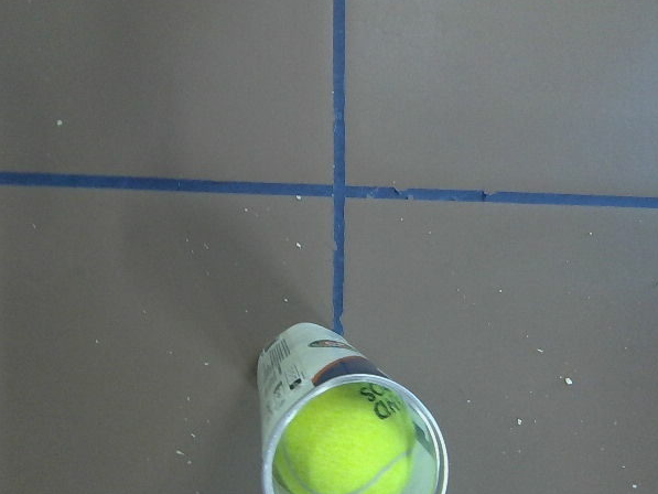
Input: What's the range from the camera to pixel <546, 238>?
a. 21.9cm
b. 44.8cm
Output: b
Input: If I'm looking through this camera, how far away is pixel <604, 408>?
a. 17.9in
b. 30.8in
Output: a
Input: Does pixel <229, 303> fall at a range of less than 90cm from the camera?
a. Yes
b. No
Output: a
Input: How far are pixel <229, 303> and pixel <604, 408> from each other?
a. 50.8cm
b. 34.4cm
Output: b
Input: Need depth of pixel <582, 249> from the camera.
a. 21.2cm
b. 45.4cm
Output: b
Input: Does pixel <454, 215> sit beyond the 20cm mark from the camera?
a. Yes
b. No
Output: a
